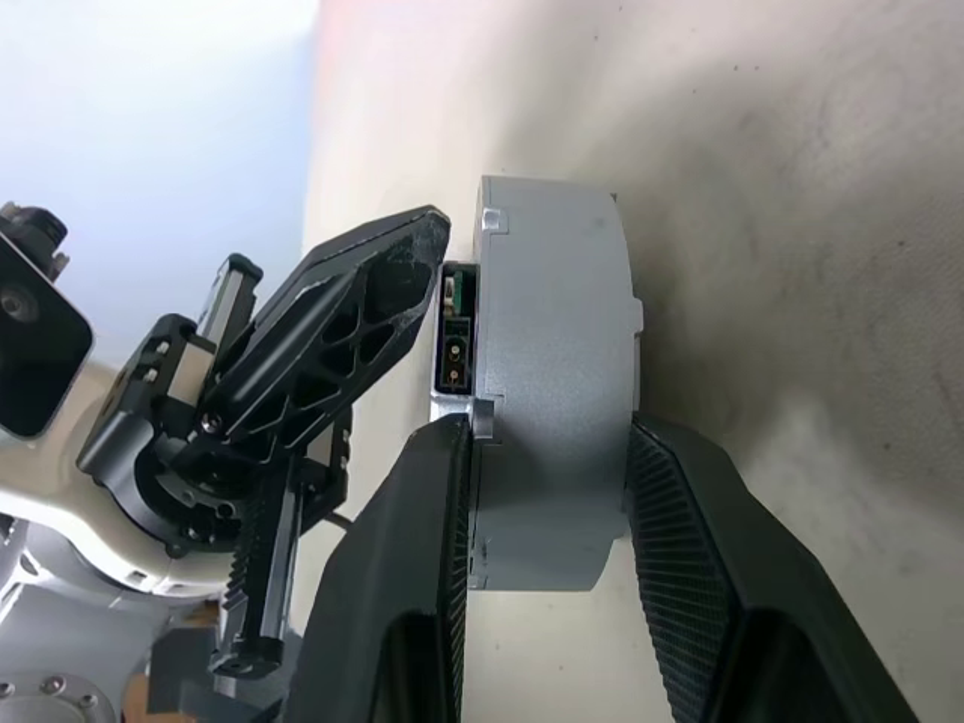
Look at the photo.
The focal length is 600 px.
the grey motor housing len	7.2 centimetres
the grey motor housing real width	3.5 centimetres
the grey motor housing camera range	9.0 centimetres
